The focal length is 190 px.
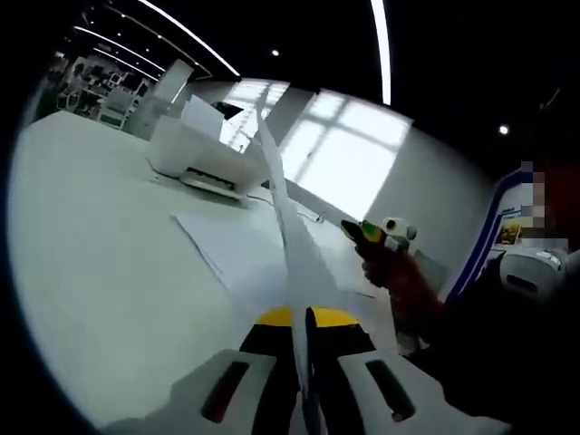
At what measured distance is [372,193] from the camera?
8.075 ft

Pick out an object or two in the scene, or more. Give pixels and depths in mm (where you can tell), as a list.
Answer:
- loose papers (245,253): 312 mm
- white bench (100,263)
- white printer (203,154): 458 mm

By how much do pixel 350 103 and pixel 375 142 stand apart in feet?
2.746

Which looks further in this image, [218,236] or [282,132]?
[282,132]

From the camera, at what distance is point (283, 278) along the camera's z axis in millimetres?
304

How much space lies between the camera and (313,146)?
2.820m

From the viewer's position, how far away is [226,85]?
3.807 meters

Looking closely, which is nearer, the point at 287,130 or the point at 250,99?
the point at 287,130

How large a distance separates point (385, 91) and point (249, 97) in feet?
9.428

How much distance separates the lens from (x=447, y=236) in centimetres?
200.3

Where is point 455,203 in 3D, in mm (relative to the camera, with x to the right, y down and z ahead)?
(2083, -184, 1999)

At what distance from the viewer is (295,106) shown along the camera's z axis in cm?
296.4

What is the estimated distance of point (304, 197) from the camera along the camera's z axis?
2.787m

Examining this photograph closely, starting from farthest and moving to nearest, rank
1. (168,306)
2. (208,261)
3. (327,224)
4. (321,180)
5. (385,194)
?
(321,180) → (385,194) → (327,224) → (208,261) → (168,306)

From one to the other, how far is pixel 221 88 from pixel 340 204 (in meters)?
4.351

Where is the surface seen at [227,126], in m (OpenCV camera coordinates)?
(-1.535, -1.824, 3.329)

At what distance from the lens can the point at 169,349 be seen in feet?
0.277

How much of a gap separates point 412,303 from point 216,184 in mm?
674
